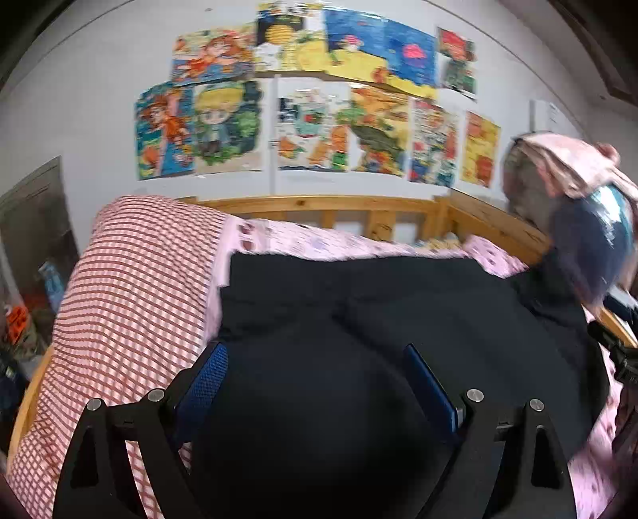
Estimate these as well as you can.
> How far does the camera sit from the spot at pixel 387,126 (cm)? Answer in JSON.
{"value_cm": 79.3}
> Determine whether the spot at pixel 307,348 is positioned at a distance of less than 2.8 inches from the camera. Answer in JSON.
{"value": false}
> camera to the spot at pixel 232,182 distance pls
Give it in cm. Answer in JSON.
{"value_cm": 80.8}
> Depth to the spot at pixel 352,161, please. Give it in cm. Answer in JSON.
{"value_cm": 85.0}
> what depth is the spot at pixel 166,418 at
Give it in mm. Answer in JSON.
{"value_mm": 64}
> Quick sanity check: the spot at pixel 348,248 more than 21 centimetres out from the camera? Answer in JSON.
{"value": true}
